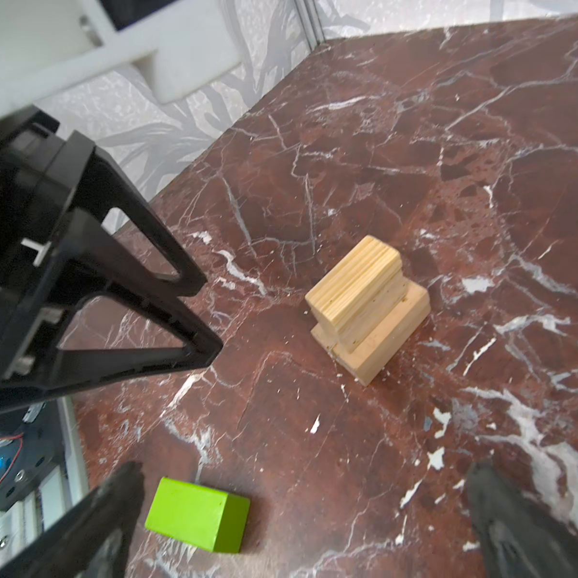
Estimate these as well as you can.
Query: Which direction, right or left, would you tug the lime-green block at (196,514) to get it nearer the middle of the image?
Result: right
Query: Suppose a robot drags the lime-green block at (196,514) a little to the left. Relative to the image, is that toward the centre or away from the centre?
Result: away from the centre
